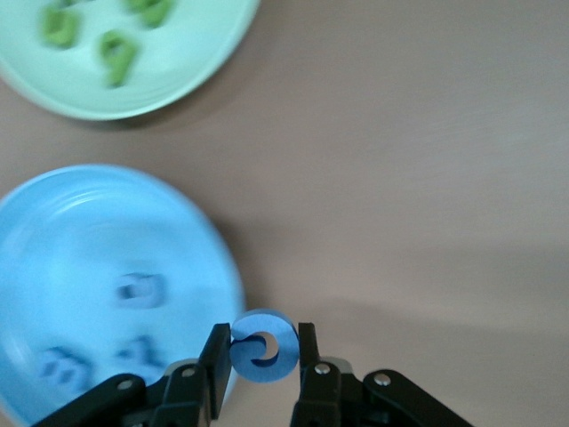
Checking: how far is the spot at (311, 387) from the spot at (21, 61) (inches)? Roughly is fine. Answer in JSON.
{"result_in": 11}
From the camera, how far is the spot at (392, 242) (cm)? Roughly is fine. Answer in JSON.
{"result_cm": 23}
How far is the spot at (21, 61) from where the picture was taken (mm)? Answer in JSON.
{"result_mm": 228}
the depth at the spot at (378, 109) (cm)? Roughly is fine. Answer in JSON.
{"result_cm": 23}
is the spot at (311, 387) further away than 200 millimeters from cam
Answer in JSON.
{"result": false}
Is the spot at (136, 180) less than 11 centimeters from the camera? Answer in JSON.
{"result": false}
